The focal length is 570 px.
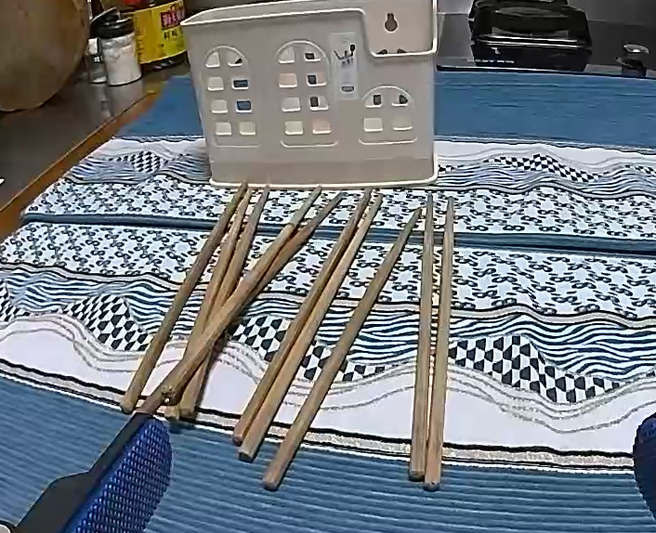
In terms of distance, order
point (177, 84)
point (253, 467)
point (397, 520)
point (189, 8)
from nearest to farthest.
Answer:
point (397, 520), point (253, 467), point (177, 84), point (189, 8)

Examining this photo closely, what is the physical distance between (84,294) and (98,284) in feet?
0.04

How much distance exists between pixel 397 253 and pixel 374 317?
0.185ft

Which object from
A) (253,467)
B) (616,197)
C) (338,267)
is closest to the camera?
(253,467)

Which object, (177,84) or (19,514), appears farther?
(177,84)

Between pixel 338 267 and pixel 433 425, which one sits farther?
pixel 338 267

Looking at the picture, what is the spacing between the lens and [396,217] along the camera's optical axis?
0.41m

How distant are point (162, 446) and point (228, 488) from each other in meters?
0.15

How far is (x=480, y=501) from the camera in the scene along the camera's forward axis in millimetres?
224

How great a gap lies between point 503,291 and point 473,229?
0.07 m

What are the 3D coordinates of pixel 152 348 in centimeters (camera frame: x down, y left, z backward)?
(4.7, 10.2, -31.9)

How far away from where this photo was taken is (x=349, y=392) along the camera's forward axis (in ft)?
0.94

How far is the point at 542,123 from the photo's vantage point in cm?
52.3

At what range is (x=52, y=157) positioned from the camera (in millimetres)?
657

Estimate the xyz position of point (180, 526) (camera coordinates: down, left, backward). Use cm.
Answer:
(11.4, 6.8, -23.0)

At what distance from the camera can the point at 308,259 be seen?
15.12 inches

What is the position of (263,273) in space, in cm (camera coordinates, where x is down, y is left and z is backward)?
(0.4, 4.1, -36.2)

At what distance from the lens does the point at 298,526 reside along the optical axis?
0.23 metres

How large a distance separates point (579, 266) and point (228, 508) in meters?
0.25

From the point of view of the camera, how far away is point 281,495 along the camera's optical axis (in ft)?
0.79

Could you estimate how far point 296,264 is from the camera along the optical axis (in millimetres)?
380

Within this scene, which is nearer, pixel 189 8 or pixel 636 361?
pixel 636 361

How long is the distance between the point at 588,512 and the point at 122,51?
927 millimetres
